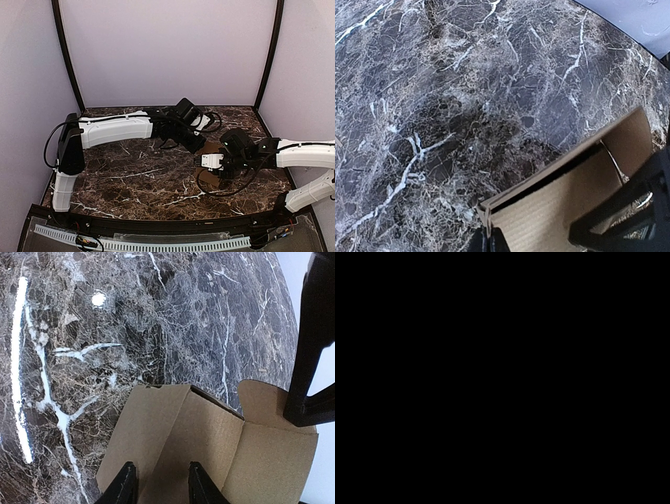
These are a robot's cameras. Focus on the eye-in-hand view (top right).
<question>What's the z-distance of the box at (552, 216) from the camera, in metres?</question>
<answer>It's roughly 0.136 metres from the lens.</answer>
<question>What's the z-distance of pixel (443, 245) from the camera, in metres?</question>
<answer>It's roughly 0.208 metres from the lens.</answer>
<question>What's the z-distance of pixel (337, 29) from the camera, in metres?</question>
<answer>It's roughly 0.268 metres from the lens.</answer>
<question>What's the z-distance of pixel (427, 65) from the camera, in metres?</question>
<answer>It's roughly 0.272 metres from the lens.</answer>
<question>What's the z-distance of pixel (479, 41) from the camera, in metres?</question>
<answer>It's roughly 0.297 metres from the lens.</answer>
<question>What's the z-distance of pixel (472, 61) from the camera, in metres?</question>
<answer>It's roughly 0.285 metres from the lens.</answer>
